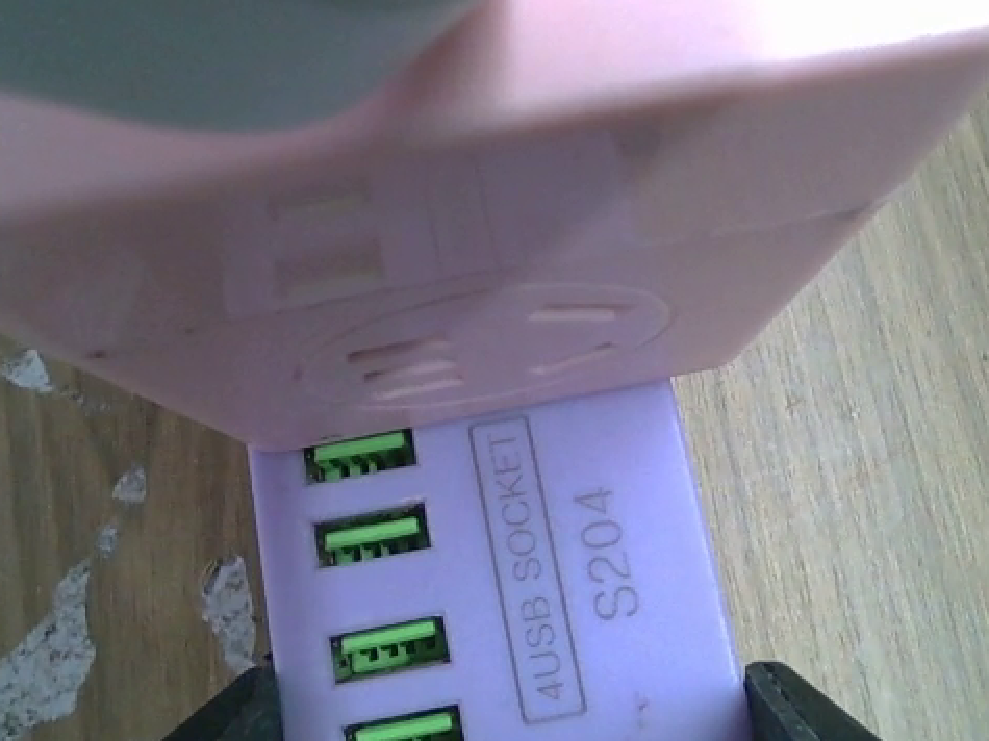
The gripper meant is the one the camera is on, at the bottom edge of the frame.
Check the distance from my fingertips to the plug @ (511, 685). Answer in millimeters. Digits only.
14
